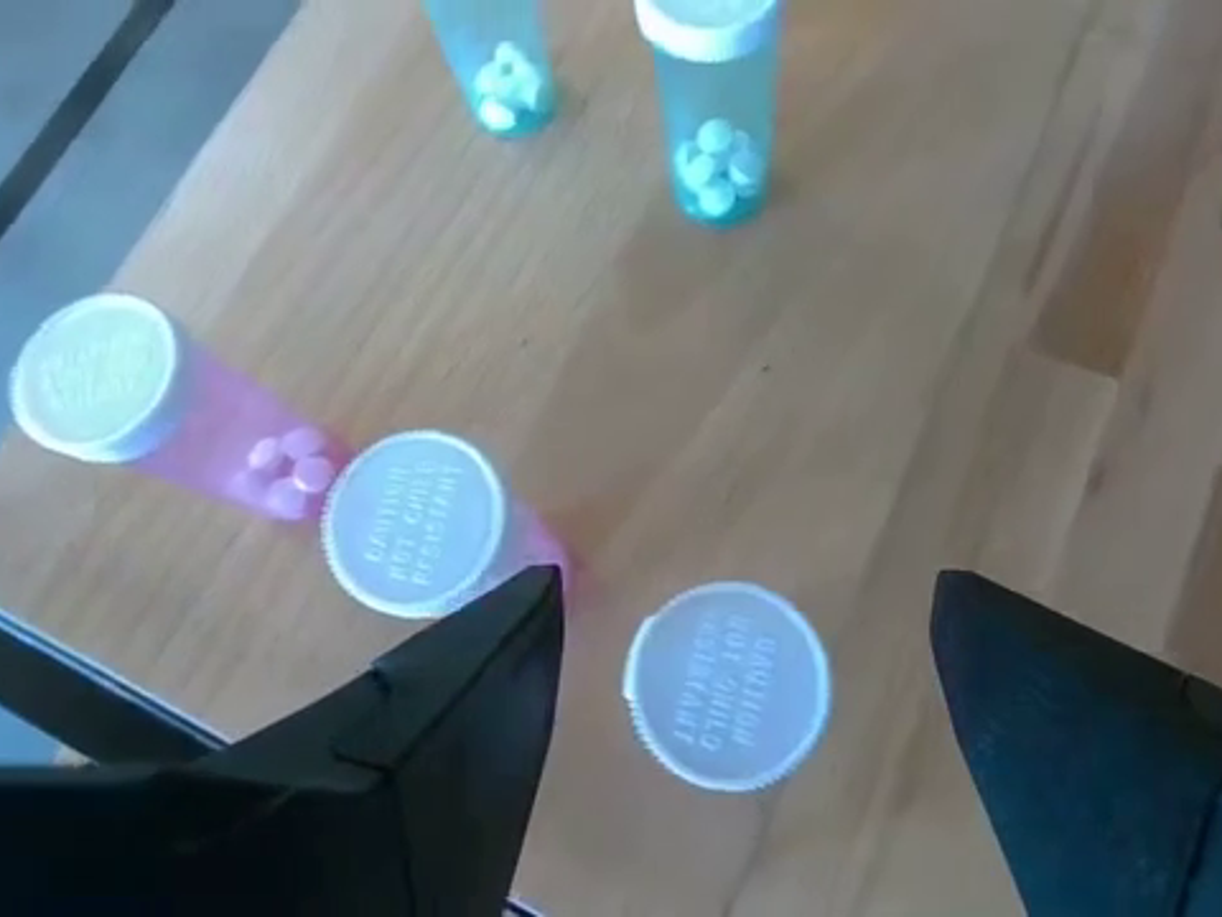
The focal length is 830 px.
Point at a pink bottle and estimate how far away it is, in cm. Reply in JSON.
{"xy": [128, 396], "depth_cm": 12.7}
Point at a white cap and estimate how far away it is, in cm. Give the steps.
Pixel: (726, 678)
Opposite edges: (726, 584), (726, 790)
Size in pixels = 790 - 584 = 206 px
Real size ≈ 2.6 cm
Distance from the camera = focal length · real size / size in pixels = 830 · 2.6 / 206 = 10.5 cm
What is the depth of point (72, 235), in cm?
139.3
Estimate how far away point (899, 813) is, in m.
0.296
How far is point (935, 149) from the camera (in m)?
0.198
